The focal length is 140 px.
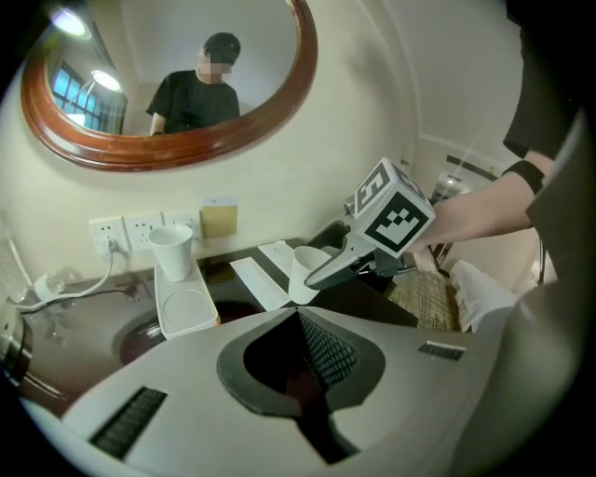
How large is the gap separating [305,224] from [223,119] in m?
0.512

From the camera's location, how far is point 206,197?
31.9 cm

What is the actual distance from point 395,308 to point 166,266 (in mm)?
579

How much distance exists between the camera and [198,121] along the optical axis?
0.702 feet

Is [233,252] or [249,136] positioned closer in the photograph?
[249,136]

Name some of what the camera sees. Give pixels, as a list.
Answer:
- round mirror (177, 154)

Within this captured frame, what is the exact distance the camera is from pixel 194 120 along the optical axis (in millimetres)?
207

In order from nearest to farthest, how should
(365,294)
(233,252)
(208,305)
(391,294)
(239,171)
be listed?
(208,305), (239,171), (365,294), (233,252), (391,294)

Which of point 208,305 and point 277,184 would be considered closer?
point 208,305

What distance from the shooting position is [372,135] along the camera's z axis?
74.7cm

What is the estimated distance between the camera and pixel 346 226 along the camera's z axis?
22.0 centimetres

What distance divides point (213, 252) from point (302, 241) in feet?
1.166

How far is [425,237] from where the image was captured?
0.495 ft

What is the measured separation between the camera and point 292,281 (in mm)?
240

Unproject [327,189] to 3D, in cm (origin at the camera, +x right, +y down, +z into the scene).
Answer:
(15.4, -22.5, 65.7)

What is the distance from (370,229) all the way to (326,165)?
0.541 m

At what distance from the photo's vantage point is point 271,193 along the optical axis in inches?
17.84

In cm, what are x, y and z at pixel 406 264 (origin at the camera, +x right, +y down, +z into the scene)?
(17.2, 4.4, 18.3)
